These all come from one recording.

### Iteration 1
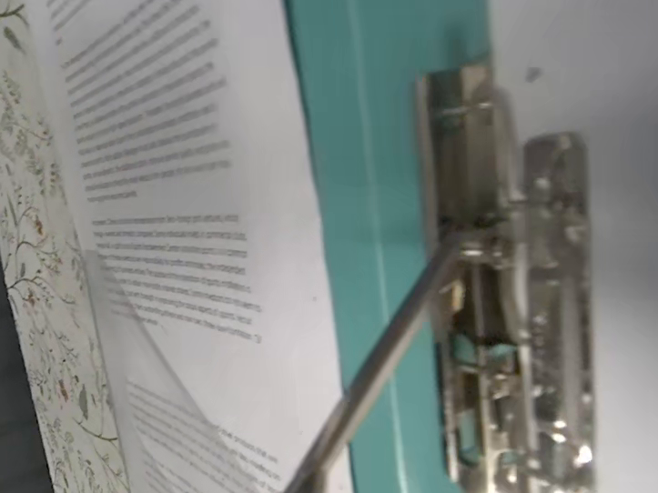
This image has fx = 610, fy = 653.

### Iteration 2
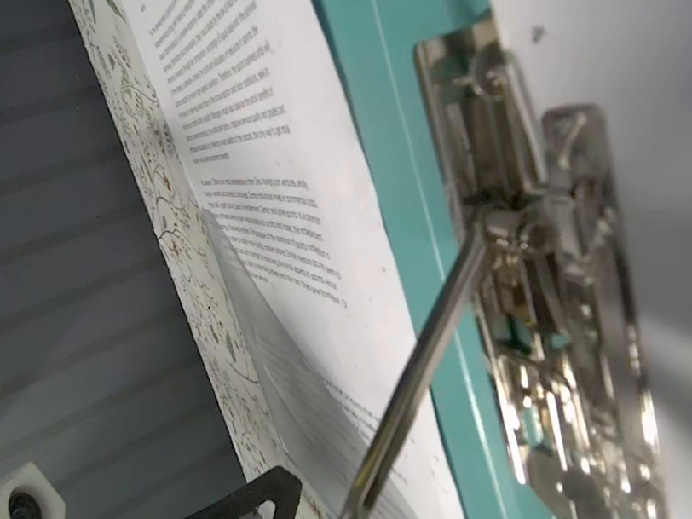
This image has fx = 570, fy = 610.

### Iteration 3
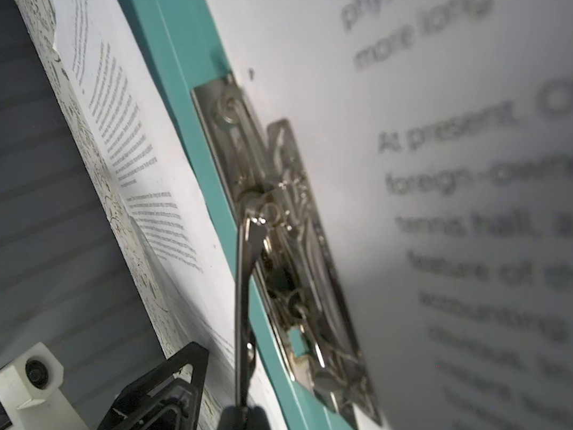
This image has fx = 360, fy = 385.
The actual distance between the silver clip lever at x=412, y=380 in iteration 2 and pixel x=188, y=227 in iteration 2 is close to 323mm.
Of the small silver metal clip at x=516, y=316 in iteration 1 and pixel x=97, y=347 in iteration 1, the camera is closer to the small silver metal clip at x=516, y=316 in iteration 1.
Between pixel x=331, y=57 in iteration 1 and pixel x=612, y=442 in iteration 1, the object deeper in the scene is pixel x=331, y=57 in iteration 1.
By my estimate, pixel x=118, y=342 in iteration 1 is 311mm from the camera.
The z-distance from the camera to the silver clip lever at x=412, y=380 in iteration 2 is 97mm.
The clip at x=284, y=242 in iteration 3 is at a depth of 84mm.
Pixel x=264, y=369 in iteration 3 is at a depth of 144mm.
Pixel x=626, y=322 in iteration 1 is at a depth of 113mm.
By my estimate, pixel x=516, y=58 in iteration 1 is 119mm from the camera.
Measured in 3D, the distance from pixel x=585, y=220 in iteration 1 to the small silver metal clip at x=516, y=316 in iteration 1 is 22mm.
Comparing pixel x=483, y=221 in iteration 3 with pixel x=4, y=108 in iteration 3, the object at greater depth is pixel x=4, y=108 in iteration 3.
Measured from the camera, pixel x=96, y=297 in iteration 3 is 566mm away.
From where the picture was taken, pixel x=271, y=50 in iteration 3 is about 61mm away.
